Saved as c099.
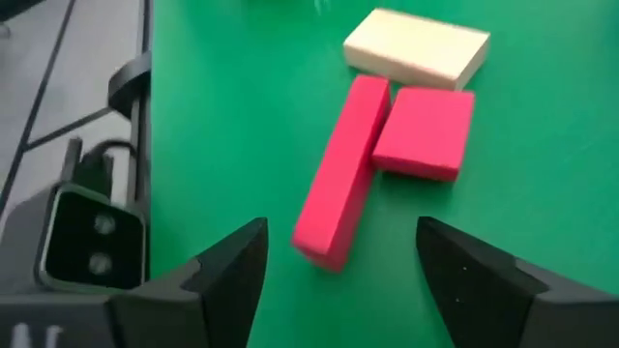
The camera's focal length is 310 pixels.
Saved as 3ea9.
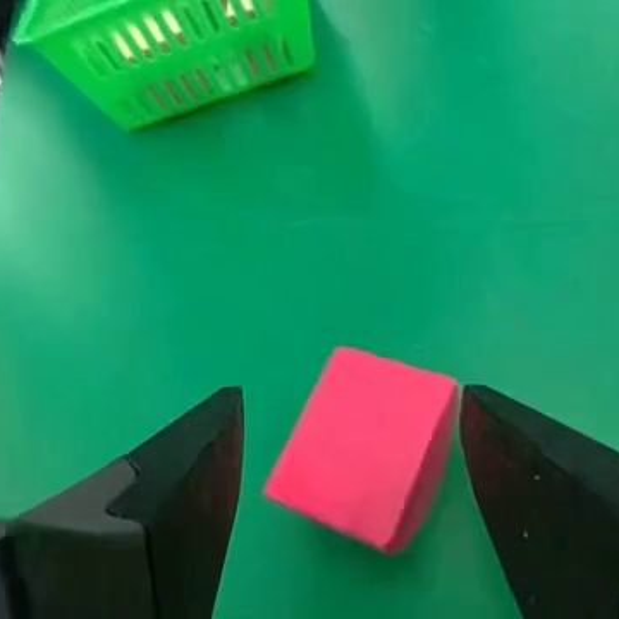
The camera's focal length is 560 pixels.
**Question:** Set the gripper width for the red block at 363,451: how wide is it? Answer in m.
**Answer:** 0.034m.

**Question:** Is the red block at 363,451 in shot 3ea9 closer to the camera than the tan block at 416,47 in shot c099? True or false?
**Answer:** True.

